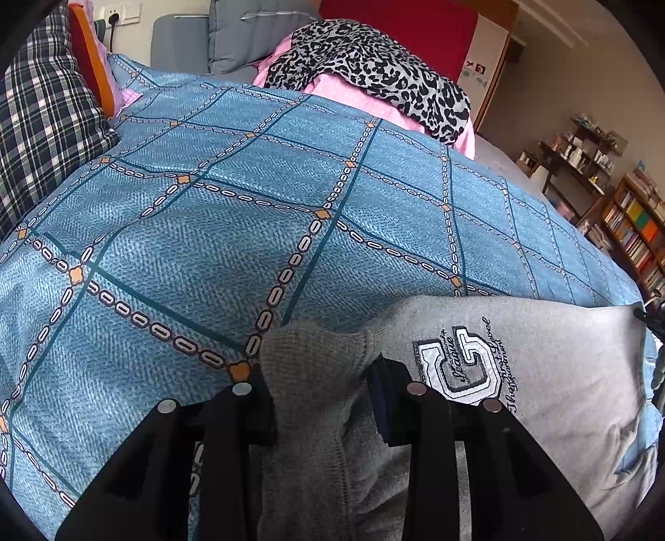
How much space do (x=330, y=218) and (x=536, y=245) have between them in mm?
355

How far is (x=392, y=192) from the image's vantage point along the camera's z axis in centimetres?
27.8

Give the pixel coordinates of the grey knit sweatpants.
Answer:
(560, 375)

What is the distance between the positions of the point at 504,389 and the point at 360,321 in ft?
0.388

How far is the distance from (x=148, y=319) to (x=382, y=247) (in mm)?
174

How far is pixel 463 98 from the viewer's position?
60.3cm

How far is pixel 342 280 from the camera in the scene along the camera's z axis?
170 millimetres

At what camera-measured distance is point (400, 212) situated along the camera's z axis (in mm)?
252

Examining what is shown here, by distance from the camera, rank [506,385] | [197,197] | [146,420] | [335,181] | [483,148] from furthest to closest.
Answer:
[483,148], [335,181], [197,197], [506,385], [146,420]

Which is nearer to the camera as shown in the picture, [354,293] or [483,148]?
[354,293]

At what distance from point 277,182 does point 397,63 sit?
0.724 metres

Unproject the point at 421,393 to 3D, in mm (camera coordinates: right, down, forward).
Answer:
(30, 39, 73)

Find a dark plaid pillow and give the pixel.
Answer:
(42, 137)

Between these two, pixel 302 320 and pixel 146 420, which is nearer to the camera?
pixel 146 420

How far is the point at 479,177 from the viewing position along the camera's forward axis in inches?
14.31

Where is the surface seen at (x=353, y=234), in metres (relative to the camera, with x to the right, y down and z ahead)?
(0.020, -0.032, 0.203)

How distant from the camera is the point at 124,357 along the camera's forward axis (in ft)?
0.312

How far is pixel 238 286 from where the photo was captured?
0.470 ft

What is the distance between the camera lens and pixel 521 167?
2577mm
